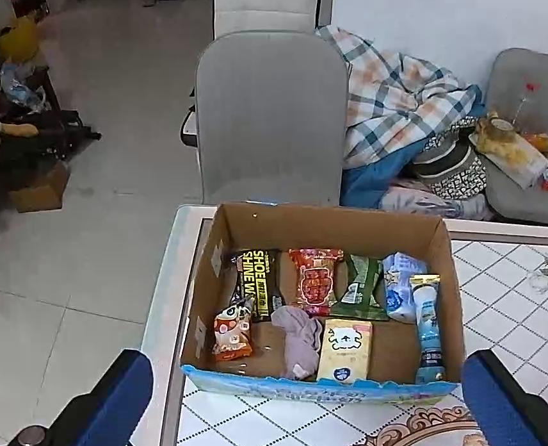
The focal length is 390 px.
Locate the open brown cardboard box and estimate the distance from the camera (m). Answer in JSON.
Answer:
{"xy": [321, 220], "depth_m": 0.560}

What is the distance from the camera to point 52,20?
3333 mm

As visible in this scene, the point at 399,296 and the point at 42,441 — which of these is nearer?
the point at 42,441

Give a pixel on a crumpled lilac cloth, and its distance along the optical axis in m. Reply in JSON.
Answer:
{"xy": [299, 338], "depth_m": 0.490}

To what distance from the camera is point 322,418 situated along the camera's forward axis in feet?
1.531

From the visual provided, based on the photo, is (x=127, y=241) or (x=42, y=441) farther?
(x=127, y=241)

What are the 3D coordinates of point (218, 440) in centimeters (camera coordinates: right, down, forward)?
(-7.7, 28.1, 45.3)

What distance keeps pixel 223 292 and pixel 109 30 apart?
10.550ft

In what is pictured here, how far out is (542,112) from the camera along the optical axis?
43.25 inches

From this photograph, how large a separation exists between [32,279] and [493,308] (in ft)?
5.353

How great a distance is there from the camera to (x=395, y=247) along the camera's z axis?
0.581m

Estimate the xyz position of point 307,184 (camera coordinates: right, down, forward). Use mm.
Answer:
(91, -105, 1063)

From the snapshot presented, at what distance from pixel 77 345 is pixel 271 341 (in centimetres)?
104.8

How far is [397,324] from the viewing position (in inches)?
20.97

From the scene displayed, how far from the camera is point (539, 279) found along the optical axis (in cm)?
57.3

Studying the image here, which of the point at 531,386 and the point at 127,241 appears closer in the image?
the point at 531,386

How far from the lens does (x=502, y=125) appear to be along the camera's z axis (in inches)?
43.37

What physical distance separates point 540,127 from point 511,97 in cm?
16.5

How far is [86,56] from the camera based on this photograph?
103.22 inches
